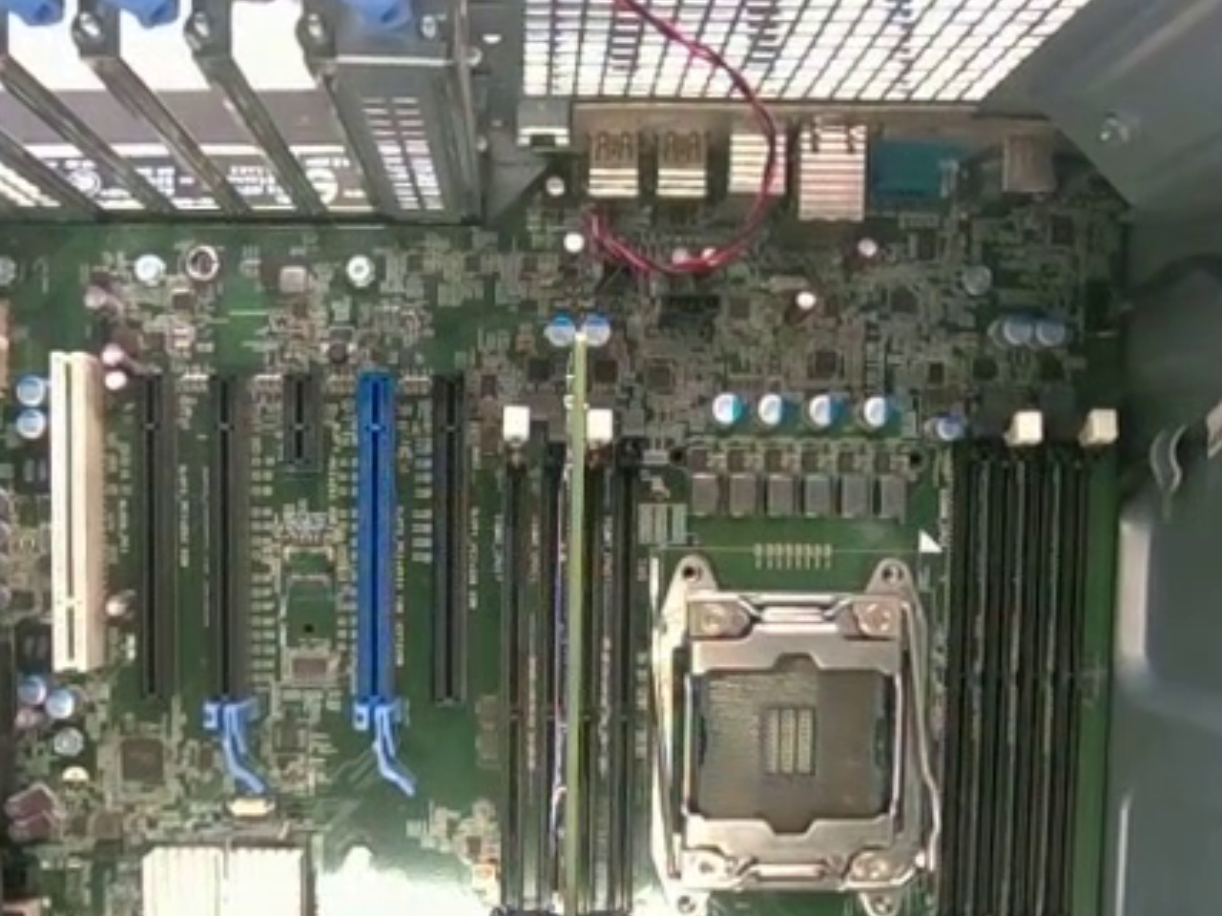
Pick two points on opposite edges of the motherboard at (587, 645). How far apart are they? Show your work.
Real span ≈ 30.6 cm
Endpoints: (16, 655), (1109, 636)
Span in pixels = √((1109 − 16)² + (655 − 636)²) = 1093 px
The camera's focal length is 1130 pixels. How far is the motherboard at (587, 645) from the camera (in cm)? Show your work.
Depth = focal length × real span / span in pixels = 1130 × 30.6 / 1093 = 31.6 cm
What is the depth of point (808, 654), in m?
0.311
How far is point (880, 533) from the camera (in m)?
0.314
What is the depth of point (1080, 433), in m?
0.299
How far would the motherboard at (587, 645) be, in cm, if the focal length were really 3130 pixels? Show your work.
Depth = focal length × real span / span in pixels = 3130 × 30.6 / 1093 = 87.6 cm
